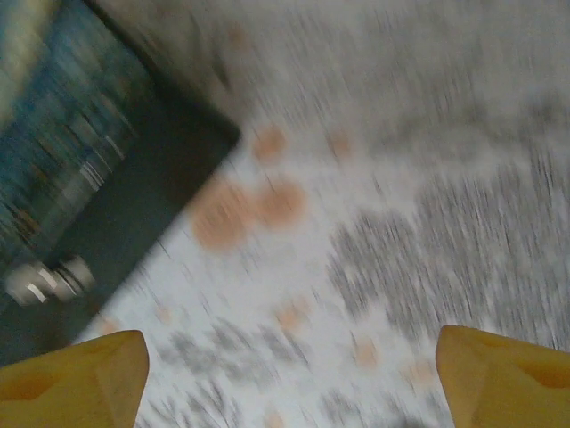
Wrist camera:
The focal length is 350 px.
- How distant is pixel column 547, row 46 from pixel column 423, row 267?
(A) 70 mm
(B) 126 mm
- (B) 126 mm
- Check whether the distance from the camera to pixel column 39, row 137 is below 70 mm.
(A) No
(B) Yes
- (A) No
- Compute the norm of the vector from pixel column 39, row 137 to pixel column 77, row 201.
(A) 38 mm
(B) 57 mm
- (A) 38 mm
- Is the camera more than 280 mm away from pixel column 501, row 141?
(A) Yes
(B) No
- (B) No
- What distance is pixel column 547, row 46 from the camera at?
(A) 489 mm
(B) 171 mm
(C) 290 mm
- (B) 171 mm
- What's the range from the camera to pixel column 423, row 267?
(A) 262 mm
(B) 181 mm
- (B) 181 mm
